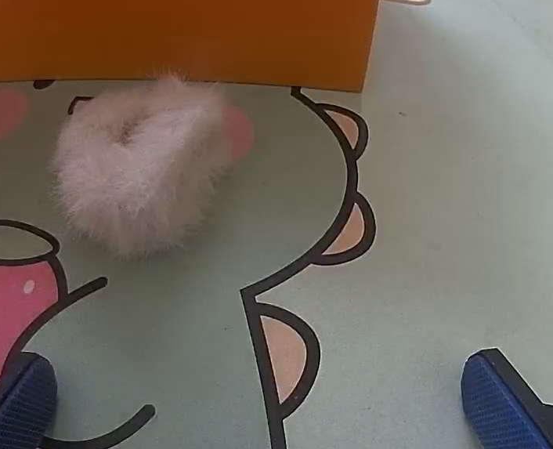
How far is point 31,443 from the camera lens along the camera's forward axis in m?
0.094

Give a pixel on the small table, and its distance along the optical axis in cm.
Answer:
(493, 154), 16.5 cm

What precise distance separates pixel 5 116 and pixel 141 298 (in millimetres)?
109

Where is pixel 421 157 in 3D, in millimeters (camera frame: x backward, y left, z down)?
(-163, -51, -23)

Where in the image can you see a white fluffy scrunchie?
(142,163)

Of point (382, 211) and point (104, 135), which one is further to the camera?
point (382, 211)

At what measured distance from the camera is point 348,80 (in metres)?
0.177

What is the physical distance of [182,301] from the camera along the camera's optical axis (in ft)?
0.429

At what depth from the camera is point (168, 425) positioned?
0.362 ft

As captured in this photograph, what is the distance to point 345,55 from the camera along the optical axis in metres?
0.168

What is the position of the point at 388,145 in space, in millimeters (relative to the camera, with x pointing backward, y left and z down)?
(-166, -39, -28)

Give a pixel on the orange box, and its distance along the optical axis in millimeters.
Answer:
[118,15], 155 millimeters

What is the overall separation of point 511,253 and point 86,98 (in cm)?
16.6

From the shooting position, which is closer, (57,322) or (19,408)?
(19,408)

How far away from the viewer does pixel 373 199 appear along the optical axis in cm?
15.2

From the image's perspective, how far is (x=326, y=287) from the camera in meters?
0.134

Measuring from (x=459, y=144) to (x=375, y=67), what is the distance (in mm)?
51

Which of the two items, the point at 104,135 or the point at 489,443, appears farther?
the point at 104,135

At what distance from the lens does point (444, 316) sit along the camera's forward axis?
12.8cm
